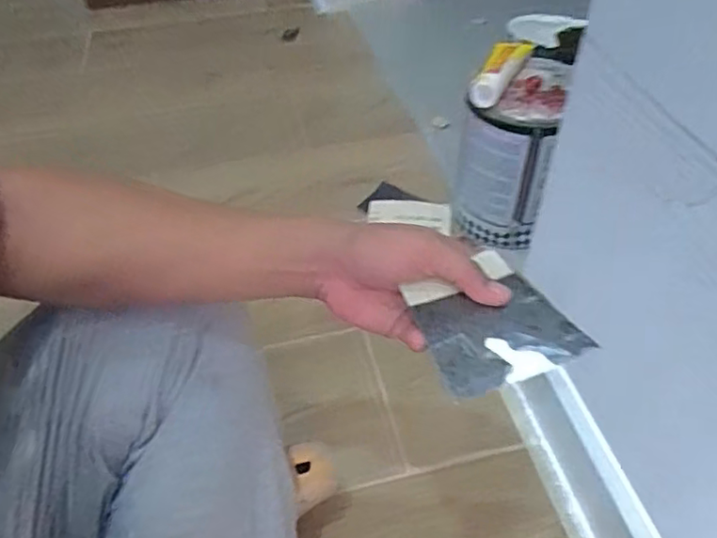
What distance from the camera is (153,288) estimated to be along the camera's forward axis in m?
0.418

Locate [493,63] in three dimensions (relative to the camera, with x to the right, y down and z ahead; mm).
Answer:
(169, -258, 761)

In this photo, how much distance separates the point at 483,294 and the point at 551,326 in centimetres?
4.9

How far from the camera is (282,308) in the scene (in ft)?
2.559

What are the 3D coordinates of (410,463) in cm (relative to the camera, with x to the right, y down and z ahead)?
(5.6, 20.7, 64.5)

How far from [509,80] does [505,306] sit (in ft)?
1.451

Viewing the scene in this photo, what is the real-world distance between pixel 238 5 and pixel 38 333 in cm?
136.1

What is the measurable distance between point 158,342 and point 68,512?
124 mm

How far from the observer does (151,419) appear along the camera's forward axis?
0.420 meters

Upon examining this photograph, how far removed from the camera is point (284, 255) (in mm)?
422

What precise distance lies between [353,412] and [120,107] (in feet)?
3.397

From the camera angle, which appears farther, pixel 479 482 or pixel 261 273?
pixel 479 482

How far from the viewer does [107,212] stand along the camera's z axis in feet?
1.337

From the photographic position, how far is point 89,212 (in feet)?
1.326

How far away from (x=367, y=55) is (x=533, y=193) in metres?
0.734

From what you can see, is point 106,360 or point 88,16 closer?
point 106,360

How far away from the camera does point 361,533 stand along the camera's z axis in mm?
590

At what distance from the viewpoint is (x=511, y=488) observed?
620 mm

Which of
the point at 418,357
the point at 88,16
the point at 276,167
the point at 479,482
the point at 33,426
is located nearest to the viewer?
the point at 33,426

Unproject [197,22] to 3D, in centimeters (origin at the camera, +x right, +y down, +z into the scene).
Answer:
(-39.2, -60.0, 147.2)

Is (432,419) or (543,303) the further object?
(432,419)

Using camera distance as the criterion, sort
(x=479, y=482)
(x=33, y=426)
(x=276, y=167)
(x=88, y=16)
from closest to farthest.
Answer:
(x=33, y=426) < (x=479, y=482) < (x=276, y=167) < (x=88, y=16)

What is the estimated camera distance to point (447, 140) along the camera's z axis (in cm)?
108.1
